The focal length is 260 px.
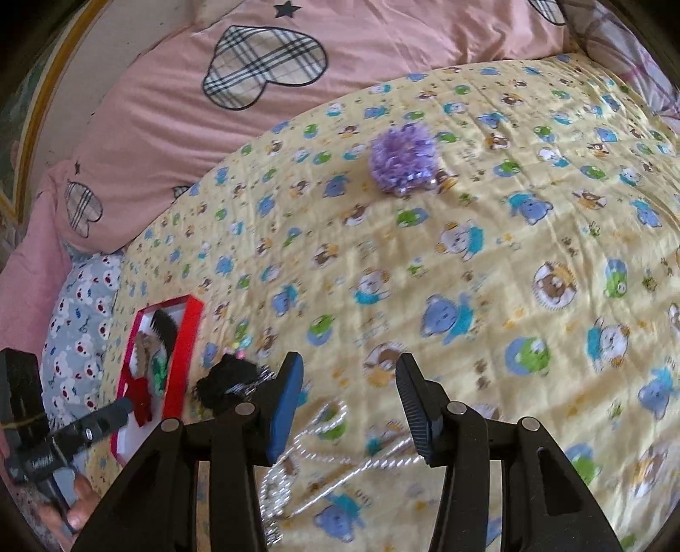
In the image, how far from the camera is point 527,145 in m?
0.180

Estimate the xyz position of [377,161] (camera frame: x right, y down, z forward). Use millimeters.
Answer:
(30, -121, 222)

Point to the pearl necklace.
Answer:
(277,489)

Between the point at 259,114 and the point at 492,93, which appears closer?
the point at 492,93

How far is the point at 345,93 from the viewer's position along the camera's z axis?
1.086ft

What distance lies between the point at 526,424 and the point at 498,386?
0.064m

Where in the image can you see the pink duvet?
[383,47]

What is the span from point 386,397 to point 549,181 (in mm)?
214

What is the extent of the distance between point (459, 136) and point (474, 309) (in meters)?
0.195

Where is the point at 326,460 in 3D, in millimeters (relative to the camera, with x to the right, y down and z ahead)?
(-12, 111, 144)

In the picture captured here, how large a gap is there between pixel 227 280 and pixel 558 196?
0.386 meters

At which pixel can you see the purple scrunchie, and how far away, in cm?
(402,164), 20.8 cm

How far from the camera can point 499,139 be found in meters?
0.199

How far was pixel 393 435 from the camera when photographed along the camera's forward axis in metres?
0.135

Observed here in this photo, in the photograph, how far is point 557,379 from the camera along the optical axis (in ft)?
0.334

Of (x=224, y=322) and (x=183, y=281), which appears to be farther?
(x=183, y=281)

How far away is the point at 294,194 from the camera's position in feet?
1.027

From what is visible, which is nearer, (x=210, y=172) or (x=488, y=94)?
(x=488, y=94)

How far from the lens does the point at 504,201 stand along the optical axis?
0.167 meters

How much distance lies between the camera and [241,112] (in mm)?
344
